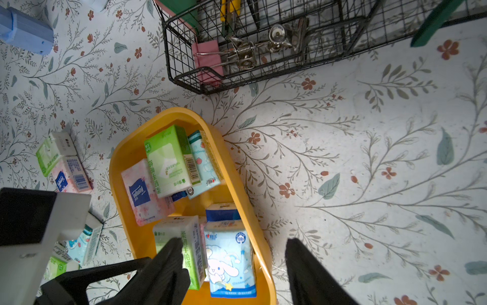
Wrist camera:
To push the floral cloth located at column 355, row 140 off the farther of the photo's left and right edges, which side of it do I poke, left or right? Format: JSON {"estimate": "right"}
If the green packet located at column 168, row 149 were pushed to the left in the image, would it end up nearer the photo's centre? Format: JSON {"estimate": "no"}
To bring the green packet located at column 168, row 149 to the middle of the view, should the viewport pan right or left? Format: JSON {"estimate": "left"}
